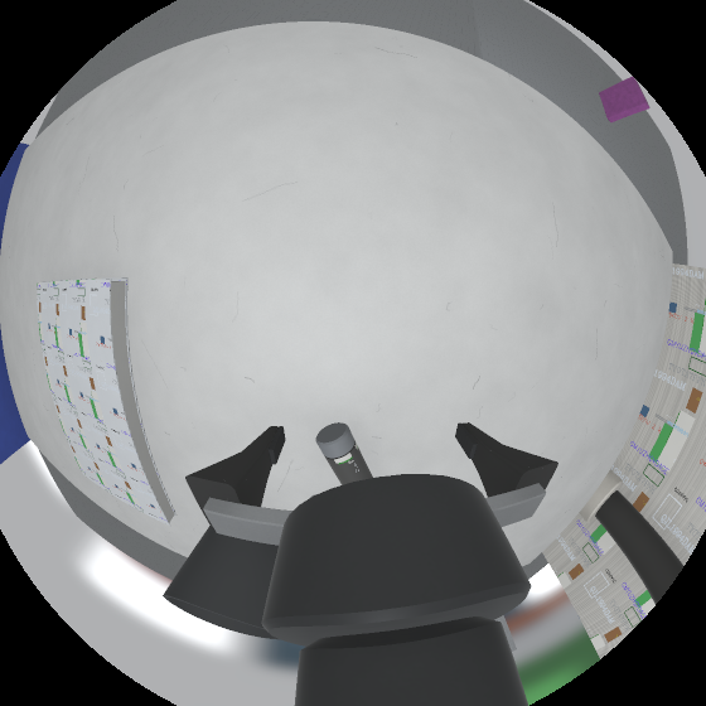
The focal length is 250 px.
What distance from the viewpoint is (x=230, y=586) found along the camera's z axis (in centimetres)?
7.8

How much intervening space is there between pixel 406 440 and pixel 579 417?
0.534 feet

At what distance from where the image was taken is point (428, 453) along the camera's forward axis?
0.451 ft

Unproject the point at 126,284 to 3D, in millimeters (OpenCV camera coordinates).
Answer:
(-138, -42, 100)

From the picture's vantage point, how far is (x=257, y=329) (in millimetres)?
113

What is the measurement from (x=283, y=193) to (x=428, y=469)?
177 mm

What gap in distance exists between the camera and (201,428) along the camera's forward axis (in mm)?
128

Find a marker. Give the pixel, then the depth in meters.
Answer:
(343, 453), 0.113 meters

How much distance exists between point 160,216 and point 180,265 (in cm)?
3.6

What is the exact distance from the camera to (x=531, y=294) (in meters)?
0.112

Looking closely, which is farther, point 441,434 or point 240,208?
point 441,434

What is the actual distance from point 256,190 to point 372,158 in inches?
2.28

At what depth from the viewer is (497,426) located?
13.5cm

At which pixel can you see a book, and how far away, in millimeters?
(98, 388), 103 millimeters

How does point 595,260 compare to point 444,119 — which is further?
point 595,260

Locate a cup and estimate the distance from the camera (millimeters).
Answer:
[227, 580], 81 millimeters

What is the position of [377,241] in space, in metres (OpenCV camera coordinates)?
(0.011, -0.051, 0.104)

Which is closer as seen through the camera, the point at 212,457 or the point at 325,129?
the point at 325,129

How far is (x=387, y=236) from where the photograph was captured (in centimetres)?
10.3

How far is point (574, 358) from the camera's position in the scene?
0.125 meters
